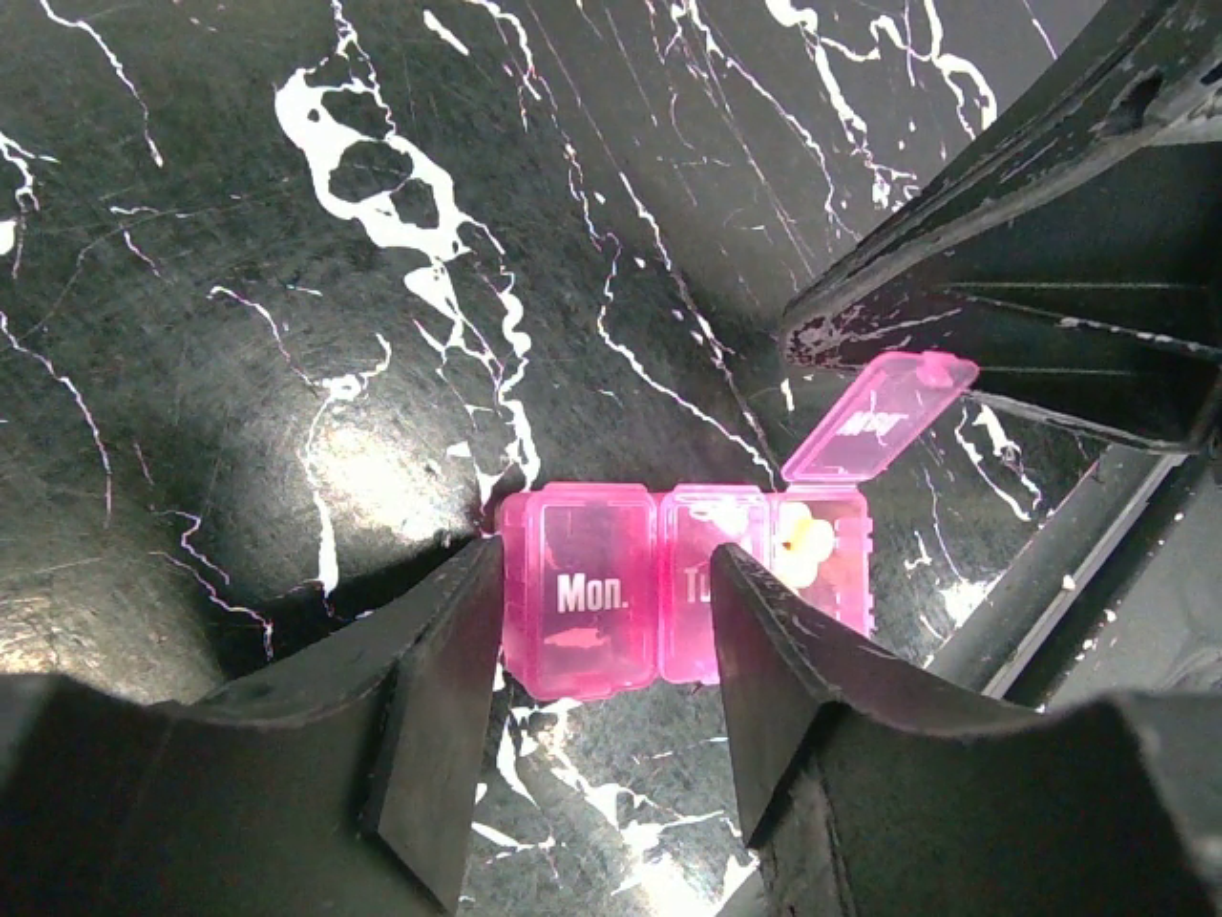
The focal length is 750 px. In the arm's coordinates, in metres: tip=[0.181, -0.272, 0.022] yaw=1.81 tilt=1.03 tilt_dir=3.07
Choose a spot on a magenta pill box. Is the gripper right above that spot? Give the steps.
Magenta pill box: pixel (608, 612)
Spot straight below the gripper: (604, 562)
Error right in the image ≈ -0.003 m
Error up in the image ≈ -0.009 m
Image right, in the arm's axes = (cos(yaw), sin(yaw)) = (cos(1.81), sin(1.81)) = (-0.237, 0.972)
Image up, in the arm's axes = (-sin(yaw), cos(yaw)) = (-0.972, -0.237)
Move = error right × image right + error up × image up = -0.003 × (-0.237, 0.972) + (-0.009) × (-0.972, -0.237) = (0.009, -0.001) m
New position = tip + move = (0.181, -0.272) + (0.009, -0.001) = (0.190, -0.273) m
Length of the move = √(0.009² + (-0.001)²) = 0.009 m
Lined up (within 0.02 m)? 0.009 < 0.02, so yes
